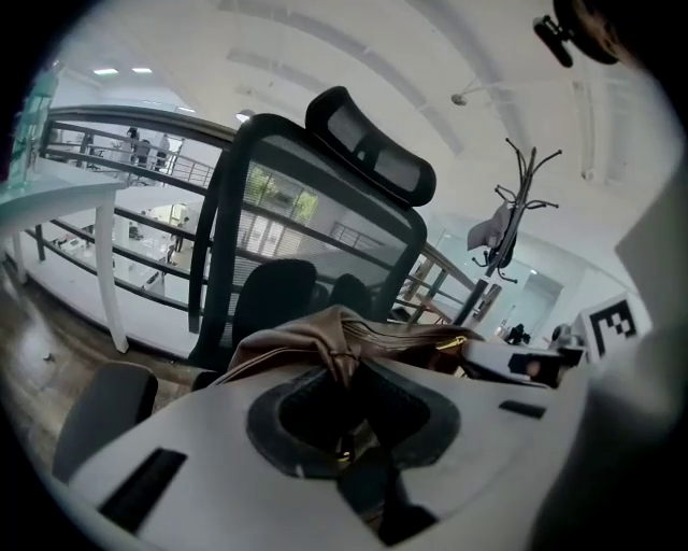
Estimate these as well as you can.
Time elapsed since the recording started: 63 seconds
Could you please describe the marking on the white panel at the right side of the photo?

A black, blocky square marker pattern

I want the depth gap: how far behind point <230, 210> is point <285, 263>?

2.7 inches

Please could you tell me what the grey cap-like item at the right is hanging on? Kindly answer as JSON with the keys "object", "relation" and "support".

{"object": "grey cap-like item", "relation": "on", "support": "coat stand"}

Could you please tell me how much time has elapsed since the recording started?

63 seconds have elapsed since the recording started.

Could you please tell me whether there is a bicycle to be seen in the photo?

No, there is no bicycle to be seen in the photo.

